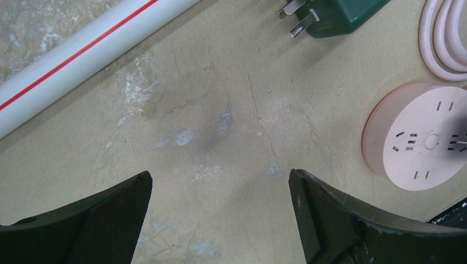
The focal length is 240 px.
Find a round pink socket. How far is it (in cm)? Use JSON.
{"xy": [416, 128], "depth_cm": 20.4}
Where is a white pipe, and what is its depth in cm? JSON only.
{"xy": [34, 88], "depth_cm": 14.7}
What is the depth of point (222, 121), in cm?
20.3
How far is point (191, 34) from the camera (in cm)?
17.8
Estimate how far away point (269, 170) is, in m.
0.226
